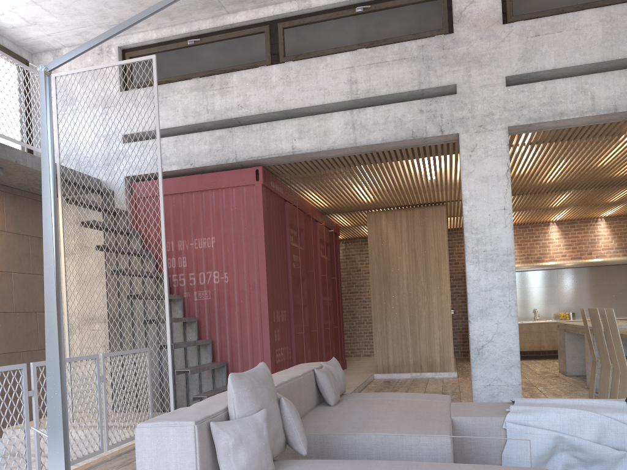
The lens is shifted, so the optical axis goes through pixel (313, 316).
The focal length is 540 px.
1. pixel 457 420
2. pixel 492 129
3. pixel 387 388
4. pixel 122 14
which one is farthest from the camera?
pixel 387 388

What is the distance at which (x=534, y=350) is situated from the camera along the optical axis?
40.3 feet

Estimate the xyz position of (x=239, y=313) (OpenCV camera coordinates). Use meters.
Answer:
(-0.95, -0.03, 6.91)

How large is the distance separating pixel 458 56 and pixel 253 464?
5374 mm

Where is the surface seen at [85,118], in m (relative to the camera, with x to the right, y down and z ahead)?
(-3.10, -2.69, 7.31)

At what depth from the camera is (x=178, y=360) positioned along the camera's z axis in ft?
23.0

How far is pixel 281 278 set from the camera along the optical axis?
7.48 metres

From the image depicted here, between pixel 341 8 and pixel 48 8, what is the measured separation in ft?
11.6

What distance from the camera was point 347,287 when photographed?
1444 cm

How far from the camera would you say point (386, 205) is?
9997mm

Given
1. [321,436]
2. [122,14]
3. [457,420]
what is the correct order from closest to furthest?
[321,436]
[457,420]
[122,14]

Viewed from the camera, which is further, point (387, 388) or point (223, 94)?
point (387, 388)

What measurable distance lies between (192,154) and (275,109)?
1223mm

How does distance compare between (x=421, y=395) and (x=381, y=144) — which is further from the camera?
(x=381, y=144)

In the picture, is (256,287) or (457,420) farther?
(256,287)

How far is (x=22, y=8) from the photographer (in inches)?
253

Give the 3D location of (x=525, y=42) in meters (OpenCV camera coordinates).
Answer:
(2.33, -3.01, 5.91)

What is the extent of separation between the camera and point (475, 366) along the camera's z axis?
19.9ft

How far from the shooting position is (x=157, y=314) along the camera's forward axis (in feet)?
23.2

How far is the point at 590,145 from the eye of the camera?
685 cm

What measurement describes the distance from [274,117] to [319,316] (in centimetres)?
379

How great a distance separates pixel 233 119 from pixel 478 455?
5041 mm

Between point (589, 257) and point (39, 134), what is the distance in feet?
39.0
